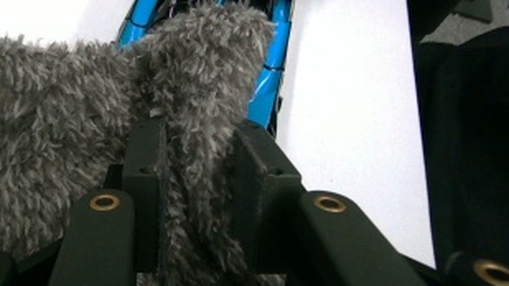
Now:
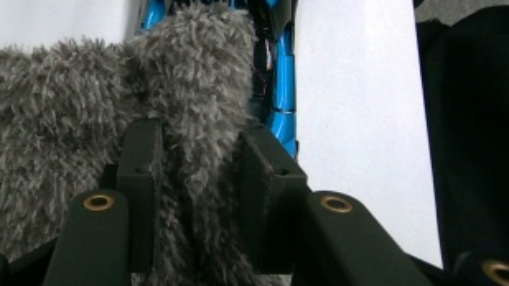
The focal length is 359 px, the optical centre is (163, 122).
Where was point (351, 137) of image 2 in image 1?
[341, 128]
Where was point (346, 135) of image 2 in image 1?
[336, 126]
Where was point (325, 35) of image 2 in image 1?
[316, 29]
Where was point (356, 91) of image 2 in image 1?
[347, 84]
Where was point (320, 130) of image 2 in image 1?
[307, 120]
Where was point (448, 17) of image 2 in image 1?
hidden
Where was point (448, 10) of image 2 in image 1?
hidden
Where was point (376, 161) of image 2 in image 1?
[368, 154]
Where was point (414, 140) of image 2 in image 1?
[410, 135]
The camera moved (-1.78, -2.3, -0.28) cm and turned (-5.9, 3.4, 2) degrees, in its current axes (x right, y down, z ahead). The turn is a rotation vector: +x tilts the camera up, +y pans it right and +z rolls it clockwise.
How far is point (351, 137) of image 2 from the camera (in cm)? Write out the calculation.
Match in image 1: (341, 128)
Lens distortion: small
Corrected for the turn = (341, 128) rotated by (5.9, -3.4, -2) degrees = (315, 86)
Disparity in y = 86 - 137 = -51 px
Pixels from centre = 86 - 122 = -36 px
Depth = (focal length · move down - pixels from centre · move ahead) / disparity = (359 · (-2.3) - (-36) · (-0.28)) / (-51) = (-825.7 - 10.08) / (-51) = -835.78 / (-51) = 16.4 cm
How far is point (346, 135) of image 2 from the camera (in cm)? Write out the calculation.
Match in image 1: (336, 126)
Lens distortion: small
Corrected for the turn = (336, 126) rotated by (5.9, -3.4, -2) degrees = (311, 84)
Disparity in y = 84 - 135 = -51 px
Pixels from centre = 84 - 122 = -38 px
Depth = (focal length · move down - pixels from centre · move ahead) / disparity = (359 · (-2.3) - (-38) · (-0.28)) / (-51) = (-825.7 - 10.64) / (-51) = -836.34 / (-51) = 16.4 cm
